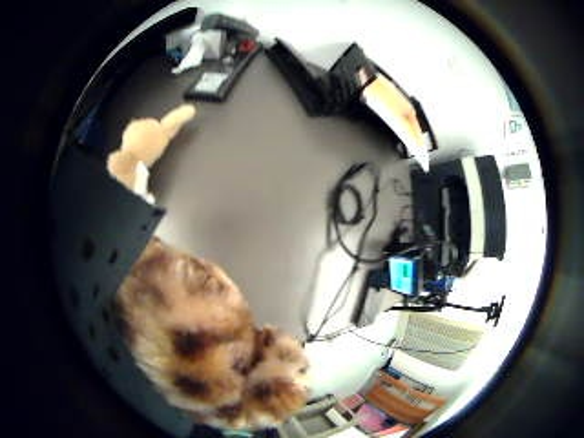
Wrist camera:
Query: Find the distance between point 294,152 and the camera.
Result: 236 mm.
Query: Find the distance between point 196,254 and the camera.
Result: 164 mm.
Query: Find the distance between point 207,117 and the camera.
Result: 179 mm.
